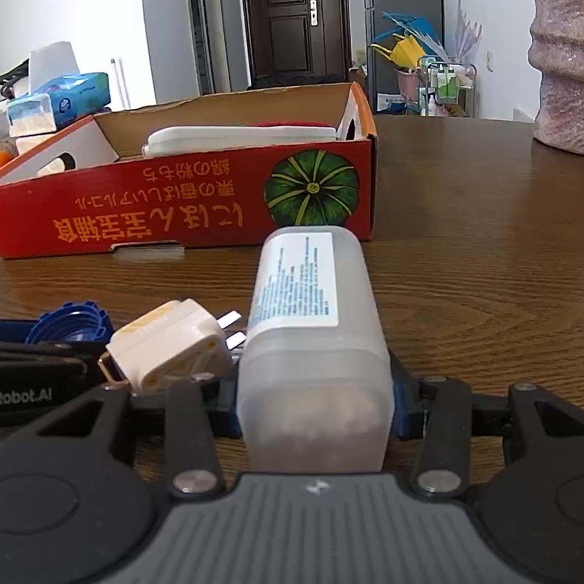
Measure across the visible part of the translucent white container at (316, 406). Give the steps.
Actual span ≈ 3.6 cm
Opposite edges: (245, 350), (387, 350)
Span in the image = 387 − 245 = 142 px
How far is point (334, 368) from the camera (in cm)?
9.4
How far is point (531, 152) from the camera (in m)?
0.43
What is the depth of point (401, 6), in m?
2.50
